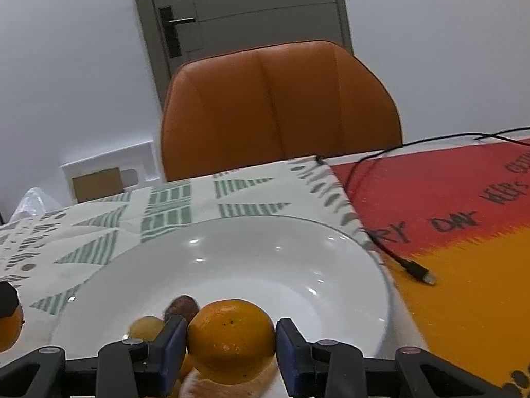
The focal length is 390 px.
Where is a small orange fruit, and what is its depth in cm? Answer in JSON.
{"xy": [232, 333], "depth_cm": 12.9}
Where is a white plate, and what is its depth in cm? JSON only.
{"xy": [300, 270], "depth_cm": 26.6}
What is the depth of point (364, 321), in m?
0.193
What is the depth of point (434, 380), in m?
0.076
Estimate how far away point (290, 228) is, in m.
0.286
